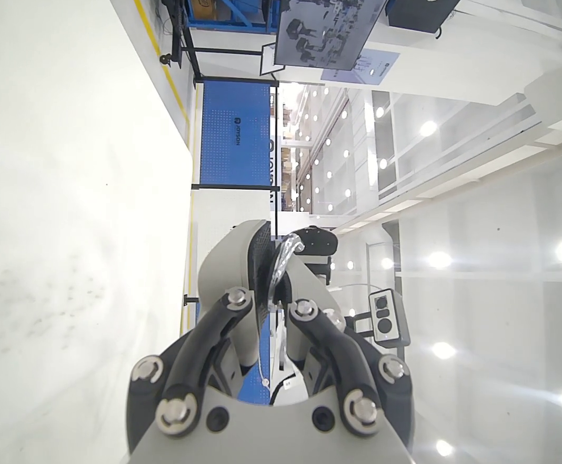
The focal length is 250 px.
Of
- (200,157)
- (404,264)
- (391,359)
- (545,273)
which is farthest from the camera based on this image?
(404,264)

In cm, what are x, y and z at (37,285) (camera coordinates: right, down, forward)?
(-19.8, 4.3, 19.0)

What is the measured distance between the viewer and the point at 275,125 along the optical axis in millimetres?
3350

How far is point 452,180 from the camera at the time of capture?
15.445 feet

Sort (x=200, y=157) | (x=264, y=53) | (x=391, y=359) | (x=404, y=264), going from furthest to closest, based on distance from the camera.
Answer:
(x=404, y=264)
(x=200, y=157)
(x=264, y=53)
(x=391, y=359)

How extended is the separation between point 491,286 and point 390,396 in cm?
582.8

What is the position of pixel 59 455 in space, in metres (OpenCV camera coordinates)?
(-0.217, 0.217, 0.209)

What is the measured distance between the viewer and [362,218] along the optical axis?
6.35m

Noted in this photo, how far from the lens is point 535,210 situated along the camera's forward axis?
4046 mm

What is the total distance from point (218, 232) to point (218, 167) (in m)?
0.81

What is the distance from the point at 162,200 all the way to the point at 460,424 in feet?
19.85

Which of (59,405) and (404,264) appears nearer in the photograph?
(59,405)

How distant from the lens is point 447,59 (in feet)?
10.16

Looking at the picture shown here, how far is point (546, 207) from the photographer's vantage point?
3910 millimetres

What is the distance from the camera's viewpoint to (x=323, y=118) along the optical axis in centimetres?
712.2

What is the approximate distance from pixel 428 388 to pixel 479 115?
16.767ft

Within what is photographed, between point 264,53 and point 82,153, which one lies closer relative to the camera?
point 82,153

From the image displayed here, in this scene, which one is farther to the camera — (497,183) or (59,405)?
(497,183)

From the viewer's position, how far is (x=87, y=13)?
0.23 metres

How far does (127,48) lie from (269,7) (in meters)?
2.15

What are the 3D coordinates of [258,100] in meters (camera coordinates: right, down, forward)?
(-0.299, -1.714, 3.336)

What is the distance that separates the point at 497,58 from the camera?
302.3 centimetres

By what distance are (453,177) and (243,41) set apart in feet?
13.61
